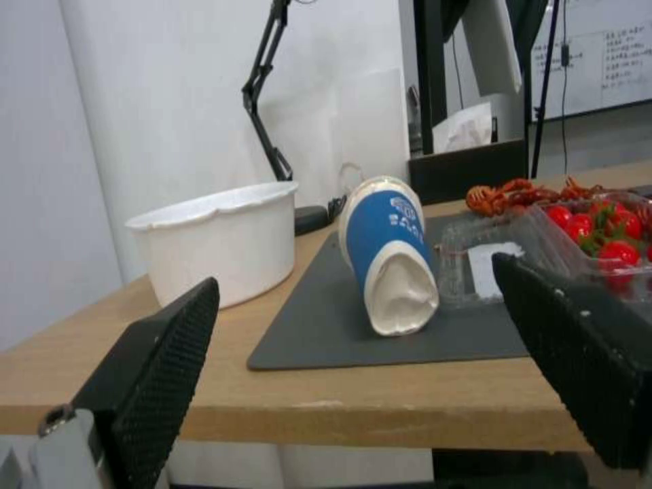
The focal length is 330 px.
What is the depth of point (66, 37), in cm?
92.3
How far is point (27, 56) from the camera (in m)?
0.82
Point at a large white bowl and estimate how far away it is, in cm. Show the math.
Pixel: (231, 236)
Opposite edges: (148, 269), (293, 231)
Apparent span = √((293 − 148)² + (269 − 231)²) = 150 px
Actual span ≈ 18.1 cm
Depth = focal length × actual span / apparent span = 330 × 18.1 / 150 = 39.8 cm
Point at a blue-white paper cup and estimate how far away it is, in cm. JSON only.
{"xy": [384, 245], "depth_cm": 26.5}
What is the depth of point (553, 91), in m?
2.29
